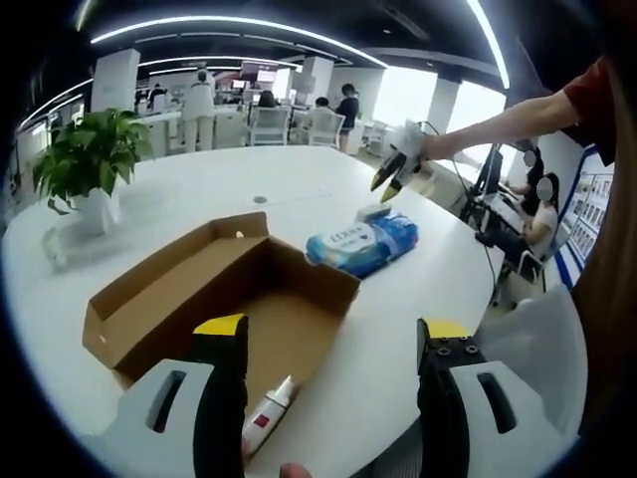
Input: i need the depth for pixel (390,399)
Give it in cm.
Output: Maybe 21.0 centimetres.
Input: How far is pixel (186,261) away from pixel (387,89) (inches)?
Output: That's roughly 246.8 inches.
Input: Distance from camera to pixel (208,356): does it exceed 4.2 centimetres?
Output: yep
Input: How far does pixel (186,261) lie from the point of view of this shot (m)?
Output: Depth: 0.303 metres.
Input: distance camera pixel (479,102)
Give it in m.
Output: Roughly 3.220 metres.
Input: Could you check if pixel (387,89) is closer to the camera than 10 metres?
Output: yep
